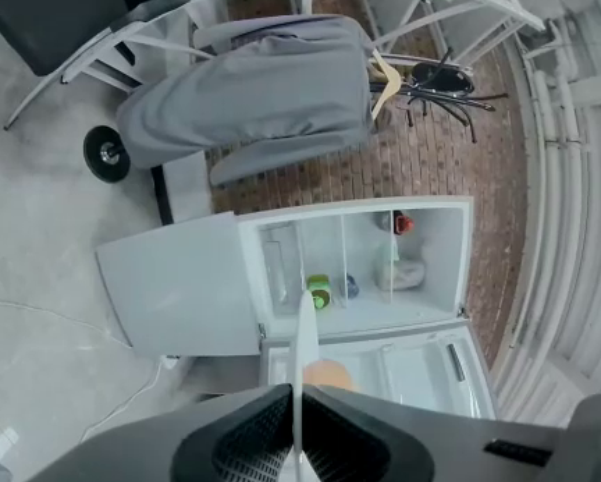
* **the point at (241, 362) distance to camera (millimetres):** 1175
* **deeper of the point at (191, 149) and the point at (351, 158):** point at (351, 158)
* **the point at (248, 204) distance from viewpoint (millimetres):** 1210
* **3D distance between the point at (252, 433) and the point at (191, 149) (millimetres):** 883
* **the point at (252, 433)-the point at (207, 238) closer to camera:** point at (252, 433)
* **the point at (207, 238)–the point at (205, 121) distance (millimetres):** 416
